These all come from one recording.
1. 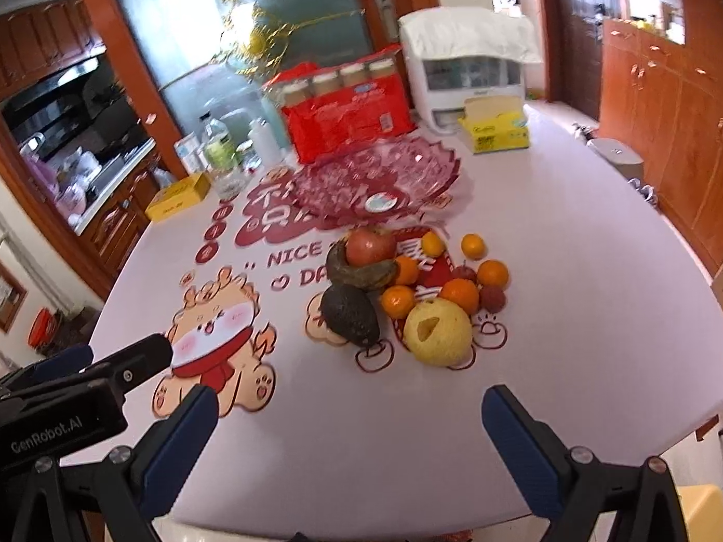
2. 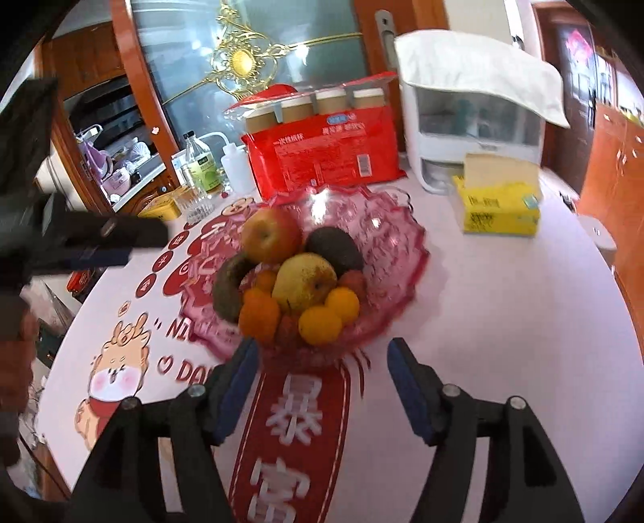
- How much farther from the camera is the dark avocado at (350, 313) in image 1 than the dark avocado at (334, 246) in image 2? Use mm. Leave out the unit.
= 77
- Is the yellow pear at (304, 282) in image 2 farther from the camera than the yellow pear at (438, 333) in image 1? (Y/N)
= N
